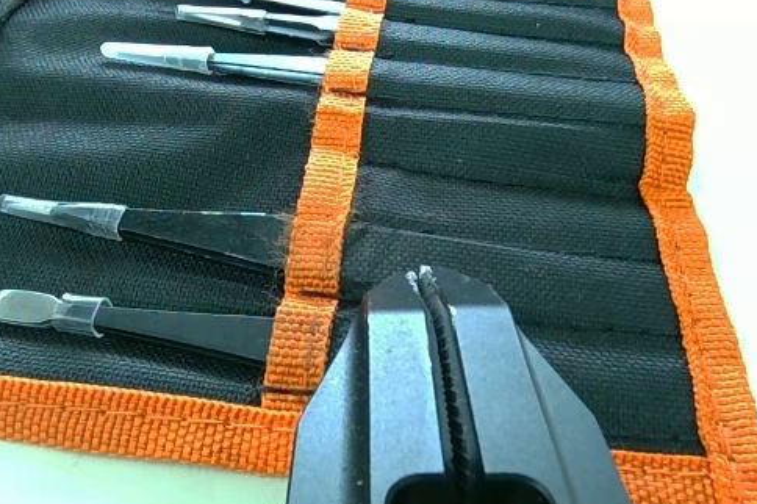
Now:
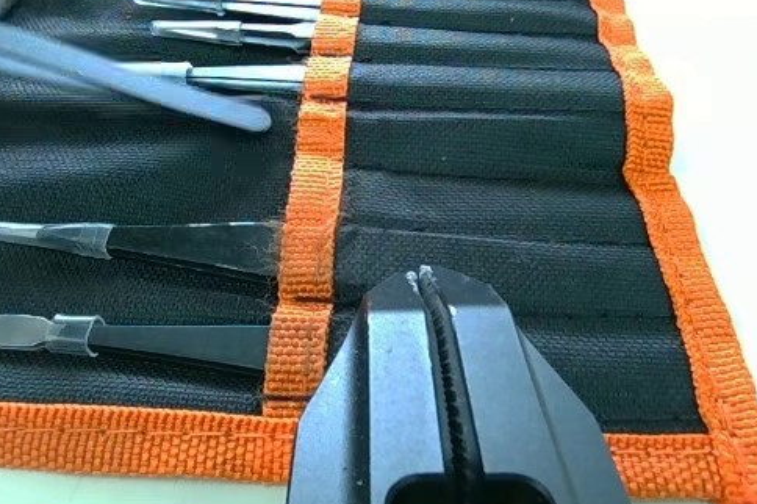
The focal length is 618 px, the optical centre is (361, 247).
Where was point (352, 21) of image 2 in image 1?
[377, 16]
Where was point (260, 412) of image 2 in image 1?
[259, 403]
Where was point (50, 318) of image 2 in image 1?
[59, 296]
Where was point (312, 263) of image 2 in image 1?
[319, 258]
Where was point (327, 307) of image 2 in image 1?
[332, 303]
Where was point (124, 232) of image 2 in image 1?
[136, 215]
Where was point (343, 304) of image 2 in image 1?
[348, 301]
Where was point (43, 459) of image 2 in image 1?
[42, 435]
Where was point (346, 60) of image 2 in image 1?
[368, 55]
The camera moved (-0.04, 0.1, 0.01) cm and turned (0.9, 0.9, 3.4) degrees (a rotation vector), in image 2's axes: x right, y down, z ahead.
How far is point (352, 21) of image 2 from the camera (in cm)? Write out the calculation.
In image 1: (377, 16)
Lens distortion: small
Corrected for the turn = (377, 16) rotated by (-0.9, -0.9, -3.4) degrees = (354, 27)
Parallax in y = 27 - 21 = 6 px, too small to triangulate
Depth by eye ~ 15.4 cm
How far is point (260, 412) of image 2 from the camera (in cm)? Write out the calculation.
In image 1: (259, 403)
Lens distortion: small
Corrected for the turn = (259, 403) rotated by (-0.9, -0.9, -3.4) degrees = (258, 420)
Parallax in y = 420 - 412 = 8 px, too small to triangulate
Depth by eye ~ 9.3 cm
